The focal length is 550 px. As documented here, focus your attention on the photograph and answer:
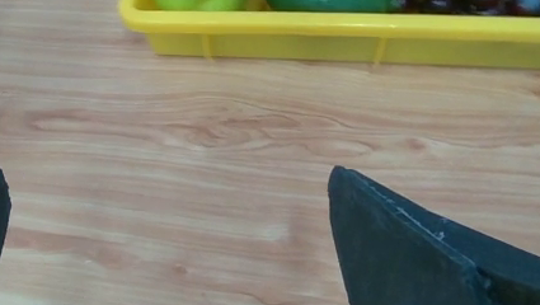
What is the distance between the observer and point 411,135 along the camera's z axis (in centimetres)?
40.4

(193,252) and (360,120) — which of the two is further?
(360,120)

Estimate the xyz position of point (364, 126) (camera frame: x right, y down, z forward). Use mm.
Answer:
(65, -19, 407)

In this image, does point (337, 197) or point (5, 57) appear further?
point (5, 57)

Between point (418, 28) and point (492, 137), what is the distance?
0.314 feet

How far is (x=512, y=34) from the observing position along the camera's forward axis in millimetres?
368

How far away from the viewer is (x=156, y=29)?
0.37m

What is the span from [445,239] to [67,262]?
0.31m

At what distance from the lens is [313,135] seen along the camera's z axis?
0.40m

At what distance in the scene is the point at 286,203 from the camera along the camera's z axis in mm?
381

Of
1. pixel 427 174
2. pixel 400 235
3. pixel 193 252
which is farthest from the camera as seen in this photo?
pixel 427 174

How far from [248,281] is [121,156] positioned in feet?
0.42

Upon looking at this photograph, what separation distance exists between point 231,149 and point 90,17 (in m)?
0.18

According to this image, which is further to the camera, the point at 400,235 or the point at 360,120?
the point at 360,120

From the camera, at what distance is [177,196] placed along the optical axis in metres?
0.38

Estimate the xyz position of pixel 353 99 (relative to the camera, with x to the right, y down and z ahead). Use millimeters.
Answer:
(59, -39, 415)

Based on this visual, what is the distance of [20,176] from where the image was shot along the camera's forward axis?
1.260 feet

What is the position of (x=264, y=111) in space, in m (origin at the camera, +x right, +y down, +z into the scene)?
(-0.005, -0.031, 0.410)

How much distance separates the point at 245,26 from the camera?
1.211ft

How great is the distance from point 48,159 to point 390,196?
0.33 meters

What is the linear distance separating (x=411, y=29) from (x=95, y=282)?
0.867 feet

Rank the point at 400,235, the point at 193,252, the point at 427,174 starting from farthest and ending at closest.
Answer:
the point at 427,174, the point at 193,252, the point at 400,235

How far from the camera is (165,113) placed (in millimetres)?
409
